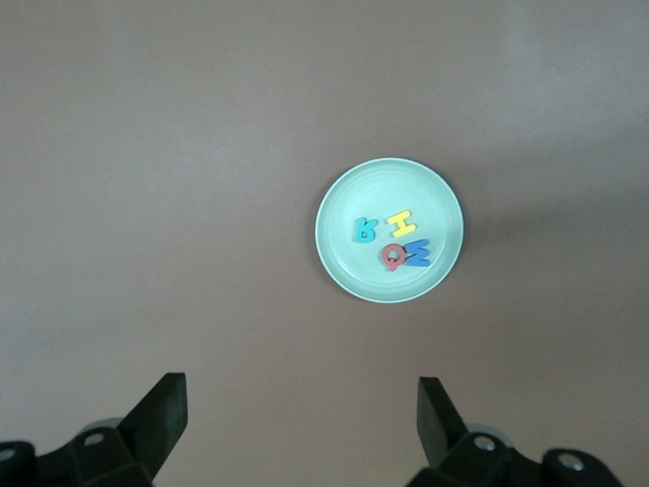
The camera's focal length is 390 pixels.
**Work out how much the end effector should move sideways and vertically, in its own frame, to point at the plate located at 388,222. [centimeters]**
Move the gripper 9.5 centimeters to the right and 6.3 centimeters up.

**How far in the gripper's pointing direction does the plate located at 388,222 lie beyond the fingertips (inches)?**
About 15.5 inches, forward only.

